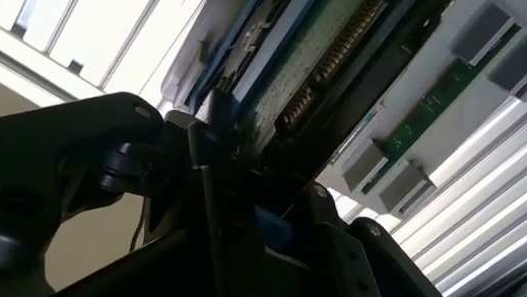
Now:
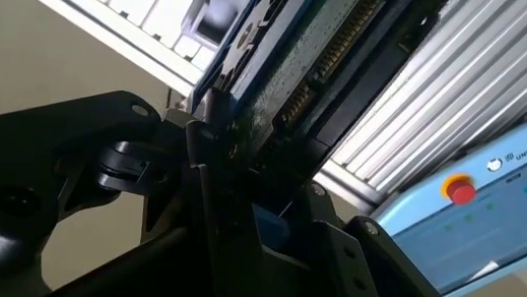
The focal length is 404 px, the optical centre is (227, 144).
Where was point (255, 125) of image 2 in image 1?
moved
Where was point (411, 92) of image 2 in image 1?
[502, 181]
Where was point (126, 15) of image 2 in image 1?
[75, 71]
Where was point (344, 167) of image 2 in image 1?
hidden
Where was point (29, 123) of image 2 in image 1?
on the gripper
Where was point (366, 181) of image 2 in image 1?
hidden
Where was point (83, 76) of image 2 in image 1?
hidden
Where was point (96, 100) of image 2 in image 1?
on the gripper
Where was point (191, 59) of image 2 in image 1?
hidden
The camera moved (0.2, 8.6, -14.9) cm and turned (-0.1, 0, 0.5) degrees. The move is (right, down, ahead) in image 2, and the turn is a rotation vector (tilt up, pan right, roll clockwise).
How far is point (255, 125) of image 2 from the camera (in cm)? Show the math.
Same point in image 1: it moved, so can't triangulate
Depth by eye ≈ 13.1 cm
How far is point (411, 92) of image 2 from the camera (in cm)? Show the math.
Same point in image 1: (502, 181)
Lens distortion: small
Corrected for the turn = (502, 181) rotated by (0.1, 0, -0.5) degrees = (502, 178)
Parallax in x = 502 - 411 = 91 px
Pixels from centre = 502 - 227 = 275 px
Depth = (focal length × move right - pixels from centre × move ahead) / parallax = (404 × 0.2 - 275 × (-14.9)) / 91 = (80.8 - (-4097.5)) / 91 = 4178.3 / 91 = 45.9 cm
